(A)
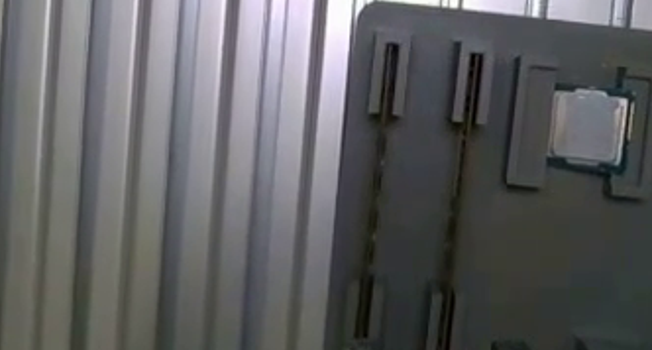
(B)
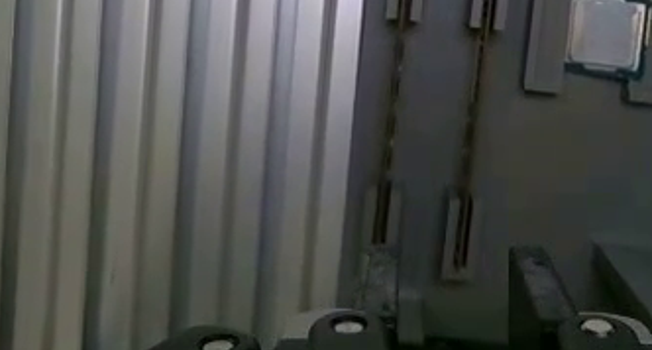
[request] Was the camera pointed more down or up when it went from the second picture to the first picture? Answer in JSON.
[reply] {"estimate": "up"}
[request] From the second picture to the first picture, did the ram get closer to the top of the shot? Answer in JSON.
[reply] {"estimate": "no"}
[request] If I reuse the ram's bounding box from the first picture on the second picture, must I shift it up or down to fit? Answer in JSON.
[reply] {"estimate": "up"}
